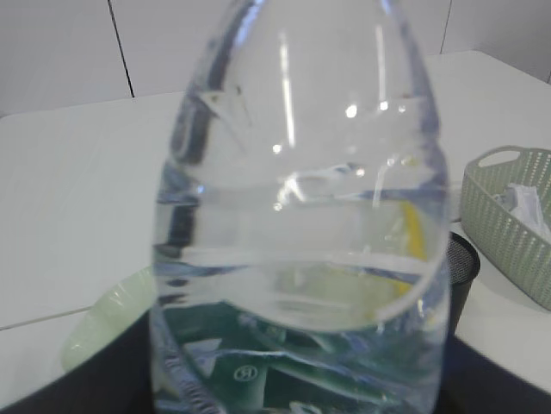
**Question:** what is distance of the surface at x=87, y=385 to the camera
[1] 16.0 cm
[2] 10.5 cm
[3] 24.4 cm
[4] 6.9 cm
**Answer:** 4

**Question:** In the actual world, the surface at x=547, y=81 is how far from the surface at x=532, y=124?
[1] 57.0 cm
[2] 107.9 cm
**Answer:** 1

**Question:** Of the surface at x=507, y=346 and the surface at x=133, y=118, which is a longer way from the camera?
[1] the surface at x=507, y=346
[2] the surface at x=133, y=118
**Answer:** 2

**Question:** Looking at this photo, what's the depth of the surface at x=74, y=179?
[1] 71.7 cm
[2] 289.8 cm
[3] 35.6 cm
[4] 144.1 cm
**Answer:** 1

**Question:** Depth reading at the surface at x=532, y=124?
[1] 179.6 cm
[2] 83.1 cm
[3] 388.0 cm
**Answer:** 2

**Question:** Between the surface at x=547, y=81 and the surface at x=74, y=233, which is nearer the lens?
[1] the surface at x=547, y=81
[2] the surface at x=74, y=233
**Answer:** 2

**Question:** The surface at x=87, y=385 to the surface at x=133, y=118, how far?
[1] 48.4 cm
[2] 88.2 cm
**Answer:** 2

